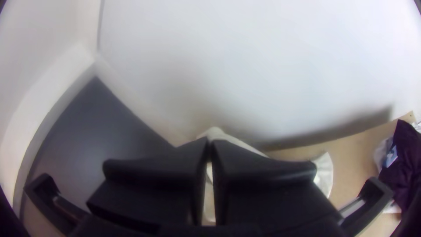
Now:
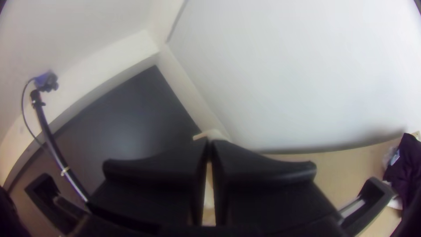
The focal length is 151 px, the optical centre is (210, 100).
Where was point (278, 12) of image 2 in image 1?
out of view
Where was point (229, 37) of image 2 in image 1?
[150, 30]
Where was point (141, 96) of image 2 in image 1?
[90, 114]
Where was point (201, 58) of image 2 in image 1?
[131, 61]
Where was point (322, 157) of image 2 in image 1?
[296, 155]
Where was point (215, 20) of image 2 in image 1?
[132, 14]
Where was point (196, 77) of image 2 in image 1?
[133, 82]
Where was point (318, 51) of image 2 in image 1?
[269, 25]
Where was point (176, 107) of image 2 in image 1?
[126, 116]
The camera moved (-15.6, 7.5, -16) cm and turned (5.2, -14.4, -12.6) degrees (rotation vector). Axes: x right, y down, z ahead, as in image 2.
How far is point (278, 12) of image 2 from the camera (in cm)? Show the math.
Match in image 1: out of view, so can't triangulate
Estimated depth ≈ 54.8 cm
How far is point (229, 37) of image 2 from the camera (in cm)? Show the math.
Match in image 1: (150, 30)
Lens distortion: too large to triangulate
Estimated depth ≈ 84.6 cm
